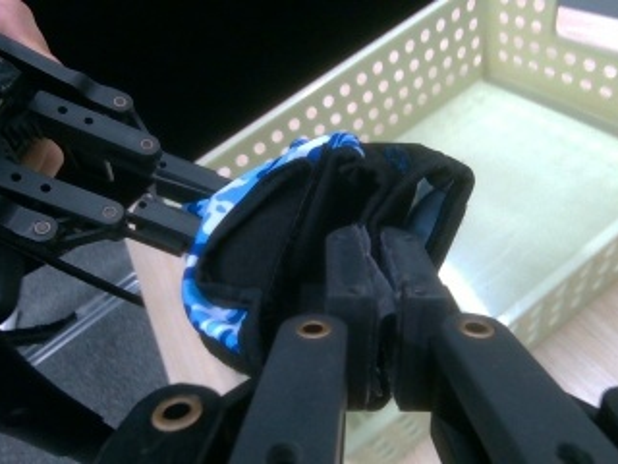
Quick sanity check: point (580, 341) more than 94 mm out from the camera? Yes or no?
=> yes
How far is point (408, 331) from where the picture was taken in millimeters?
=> about 75 mm
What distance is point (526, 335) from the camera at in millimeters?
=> about 190 mm
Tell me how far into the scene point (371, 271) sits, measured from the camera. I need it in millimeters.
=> about 87 mm
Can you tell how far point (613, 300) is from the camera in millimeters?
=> about 214 mm
